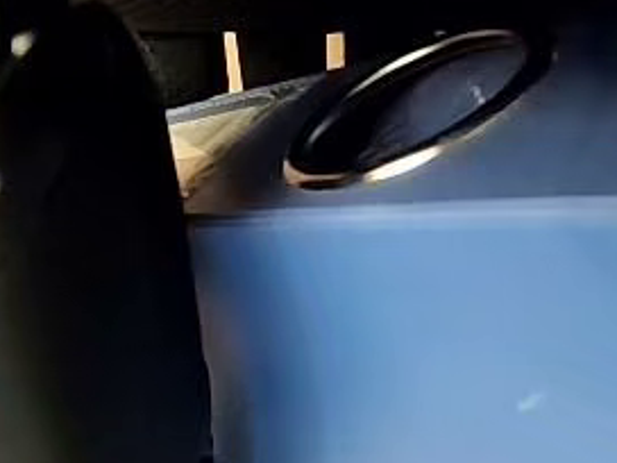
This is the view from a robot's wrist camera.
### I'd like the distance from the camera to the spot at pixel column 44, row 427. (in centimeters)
about 5.7 centimeters

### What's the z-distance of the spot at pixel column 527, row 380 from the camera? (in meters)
about 0.067 meters

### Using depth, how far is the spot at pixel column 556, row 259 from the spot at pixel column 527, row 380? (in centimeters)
about 1.6 centimeters

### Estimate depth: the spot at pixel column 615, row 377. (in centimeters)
about 6.1 centimeters

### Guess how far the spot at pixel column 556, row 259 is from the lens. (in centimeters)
about 5.6 centimeters

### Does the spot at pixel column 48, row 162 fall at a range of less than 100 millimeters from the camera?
yes

